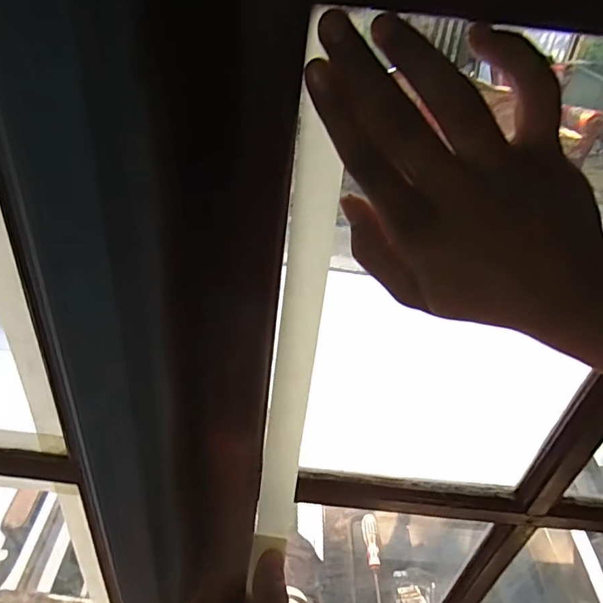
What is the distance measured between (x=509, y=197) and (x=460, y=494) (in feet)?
0.984

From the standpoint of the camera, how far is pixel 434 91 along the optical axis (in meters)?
0.200

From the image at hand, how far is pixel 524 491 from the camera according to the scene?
1.362 feet

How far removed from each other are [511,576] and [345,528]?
0.394m

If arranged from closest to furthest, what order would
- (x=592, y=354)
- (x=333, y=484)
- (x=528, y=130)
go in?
(x=528, y=130) → (x=592, y=354) → (x=333, y=484)

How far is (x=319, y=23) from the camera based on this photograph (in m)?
0.210

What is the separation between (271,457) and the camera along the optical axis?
332 millimetres

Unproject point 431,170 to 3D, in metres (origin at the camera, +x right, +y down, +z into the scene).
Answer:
(0.057, -0.057, 0.214)

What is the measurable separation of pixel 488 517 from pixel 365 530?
81.8 cm

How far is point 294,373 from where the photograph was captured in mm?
299

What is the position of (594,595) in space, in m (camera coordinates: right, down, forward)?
(0.714, 0.717, 1.199)

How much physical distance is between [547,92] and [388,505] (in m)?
0.347

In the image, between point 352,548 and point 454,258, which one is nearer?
point 454,258

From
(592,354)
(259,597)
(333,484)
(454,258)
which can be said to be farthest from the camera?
(333,484)

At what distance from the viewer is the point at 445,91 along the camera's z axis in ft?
0.655

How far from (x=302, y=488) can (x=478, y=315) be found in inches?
9.49

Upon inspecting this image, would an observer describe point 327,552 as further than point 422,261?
Yes

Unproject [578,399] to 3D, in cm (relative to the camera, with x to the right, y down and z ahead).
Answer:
(20.0, 7.1, 35.4)

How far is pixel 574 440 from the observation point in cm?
38.1

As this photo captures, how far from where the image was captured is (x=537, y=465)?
1.318 feet

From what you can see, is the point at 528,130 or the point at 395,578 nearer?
the point at 528,130

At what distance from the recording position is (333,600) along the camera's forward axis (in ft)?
3.545

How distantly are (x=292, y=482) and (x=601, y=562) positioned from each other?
4.532ft
